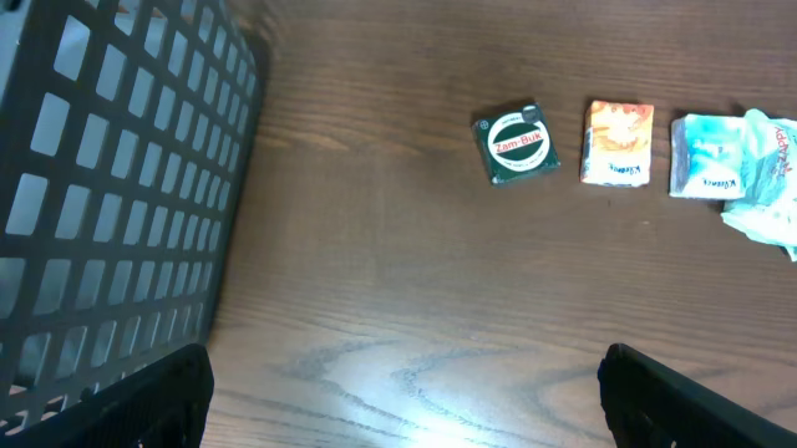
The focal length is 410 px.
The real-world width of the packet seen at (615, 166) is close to 2.2in.
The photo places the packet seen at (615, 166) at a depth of 14.2in.
